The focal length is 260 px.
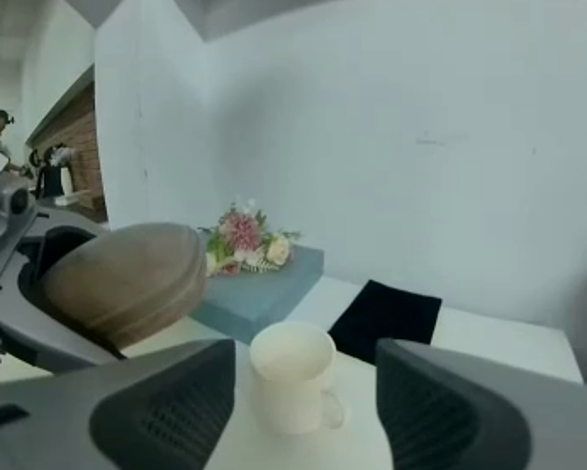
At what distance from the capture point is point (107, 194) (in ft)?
2.577

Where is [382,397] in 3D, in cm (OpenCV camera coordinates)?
(3.5, 6.6, 9.2)

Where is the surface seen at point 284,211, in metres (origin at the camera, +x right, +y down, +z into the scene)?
(-0.023, -0.057, 0.616)

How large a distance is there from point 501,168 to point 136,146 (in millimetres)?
794

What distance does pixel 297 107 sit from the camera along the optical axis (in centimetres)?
51.8

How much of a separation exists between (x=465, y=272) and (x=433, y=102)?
0.319 metres

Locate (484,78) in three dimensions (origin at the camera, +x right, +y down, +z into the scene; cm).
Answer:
(32.1, -25.6, 32.2)

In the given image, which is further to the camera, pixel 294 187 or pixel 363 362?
pixel 294 187

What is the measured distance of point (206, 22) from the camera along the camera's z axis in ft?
1.889

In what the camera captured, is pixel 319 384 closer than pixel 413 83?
Yes

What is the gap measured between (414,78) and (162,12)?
24.89 inches

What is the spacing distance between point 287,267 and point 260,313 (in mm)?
135

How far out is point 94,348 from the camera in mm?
119

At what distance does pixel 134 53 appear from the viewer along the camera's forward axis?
487 mm

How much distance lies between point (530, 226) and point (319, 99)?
0.472 meters

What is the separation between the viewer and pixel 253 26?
50.7 centimetres

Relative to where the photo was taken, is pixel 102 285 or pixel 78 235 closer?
pixel 102 285

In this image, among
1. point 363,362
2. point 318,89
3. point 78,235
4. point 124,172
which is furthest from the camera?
point 124,172

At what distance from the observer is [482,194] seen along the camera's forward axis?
1.259 feet

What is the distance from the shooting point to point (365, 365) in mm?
324

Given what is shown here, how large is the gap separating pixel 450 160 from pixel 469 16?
0.262 metres

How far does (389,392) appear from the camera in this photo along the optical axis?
87mm

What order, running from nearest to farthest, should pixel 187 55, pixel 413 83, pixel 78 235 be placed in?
pixel 78 235 → pixel 413 83 → pixel 187 55
